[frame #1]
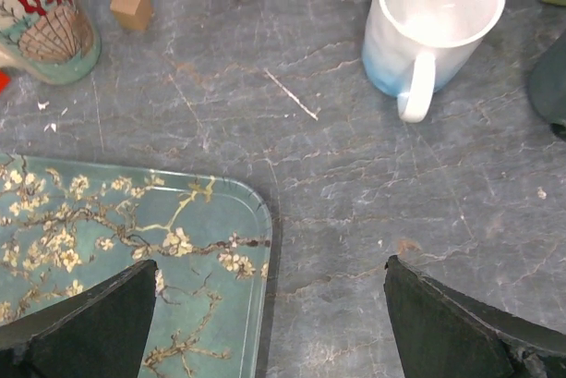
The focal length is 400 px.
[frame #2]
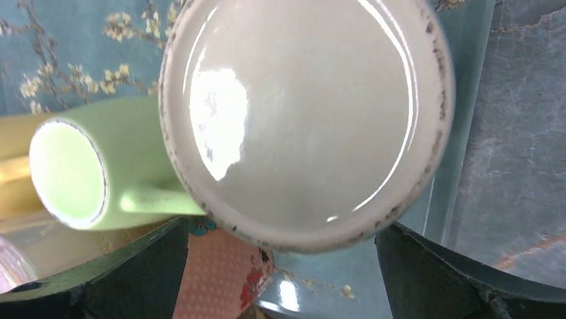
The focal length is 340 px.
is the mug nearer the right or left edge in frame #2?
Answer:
left
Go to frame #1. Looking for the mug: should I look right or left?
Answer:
left
